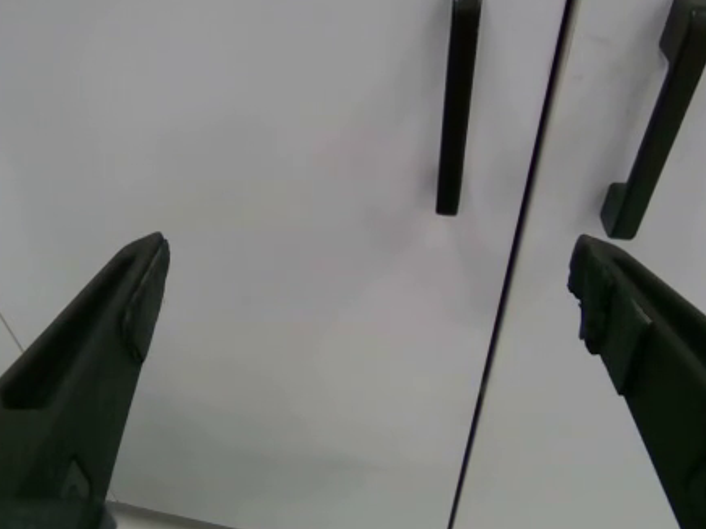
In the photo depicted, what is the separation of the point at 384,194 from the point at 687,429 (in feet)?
0.684

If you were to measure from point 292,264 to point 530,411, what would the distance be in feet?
0.607

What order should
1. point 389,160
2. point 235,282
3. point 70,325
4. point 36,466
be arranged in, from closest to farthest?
point 36,466 → point 70,325 → point 389,160 → point 235,282

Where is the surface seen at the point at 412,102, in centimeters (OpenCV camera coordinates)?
(2.7, -7.5, 24.6)

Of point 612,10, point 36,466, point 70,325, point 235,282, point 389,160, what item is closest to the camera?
point 36,466

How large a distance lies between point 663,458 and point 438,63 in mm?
186

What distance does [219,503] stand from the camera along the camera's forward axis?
587mm

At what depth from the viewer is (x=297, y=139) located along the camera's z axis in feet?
0.899

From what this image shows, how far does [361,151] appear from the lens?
268 millimetres

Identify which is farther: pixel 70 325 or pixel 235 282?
pixel 235 282

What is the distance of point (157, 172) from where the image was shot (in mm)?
308

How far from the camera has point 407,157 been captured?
0.264 meters

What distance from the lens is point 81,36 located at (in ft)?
0.854

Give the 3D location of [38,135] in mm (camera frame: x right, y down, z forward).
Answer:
(-188, -77, 306)

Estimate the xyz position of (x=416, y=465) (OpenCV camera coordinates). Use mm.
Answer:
(51, 163, 429)

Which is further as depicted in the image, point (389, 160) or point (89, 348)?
point (389, 160)

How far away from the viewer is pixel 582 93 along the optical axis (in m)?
0.226

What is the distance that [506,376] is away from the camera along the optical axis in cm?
33.8

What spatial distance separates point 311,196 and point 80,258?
0.633 feet

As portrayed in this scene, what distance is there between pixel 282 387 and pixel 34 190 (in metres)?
0.224

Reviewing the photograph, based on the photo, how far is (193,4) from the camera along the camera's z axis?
0.241 m

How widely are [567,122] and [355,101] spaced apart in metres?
0.096

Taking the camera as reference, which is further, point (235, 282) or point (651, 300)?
point (235, 282)
